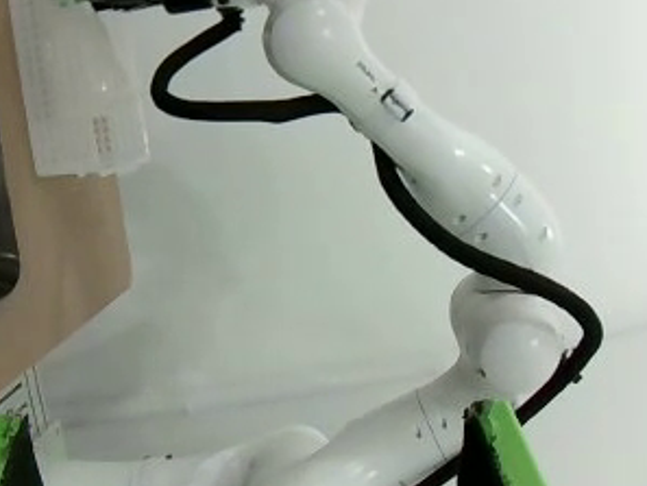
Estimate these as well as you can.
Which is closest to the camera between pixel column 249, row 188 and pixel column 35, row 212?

pixel column 35, row 212

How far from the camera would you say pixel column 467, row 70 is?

~1.69 metres

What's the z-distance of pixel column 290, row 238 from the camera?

~1.84 metres

